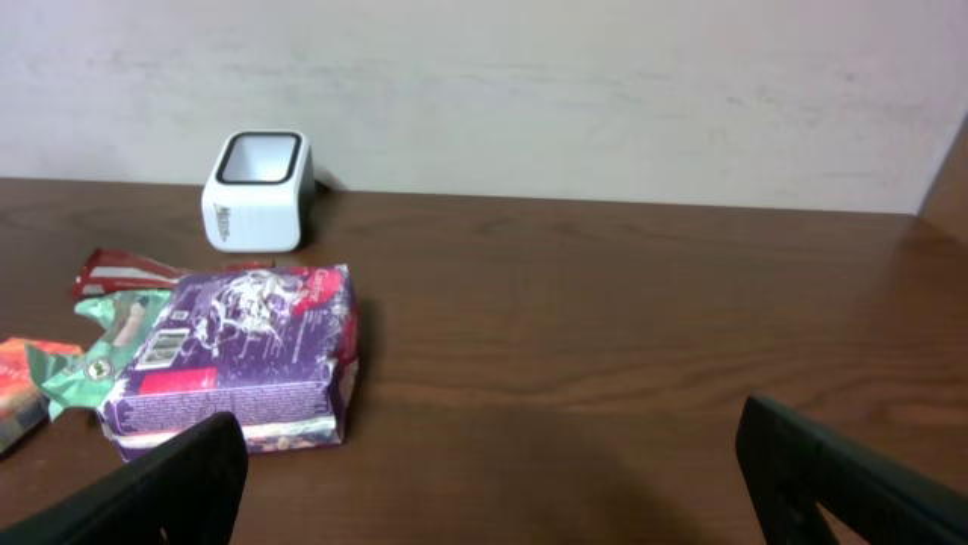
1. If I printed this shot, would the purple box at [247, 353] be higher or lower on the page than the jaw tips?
higher
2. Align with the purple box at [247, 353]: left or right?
left
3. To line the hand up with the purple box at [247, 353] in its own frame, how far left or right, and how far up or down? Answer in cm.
left by 12.9, down by 8.2
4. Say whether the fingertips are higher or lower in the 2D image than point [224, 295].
lower
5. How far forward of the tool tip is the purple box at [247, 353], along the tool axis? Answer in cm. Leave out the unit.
15.3
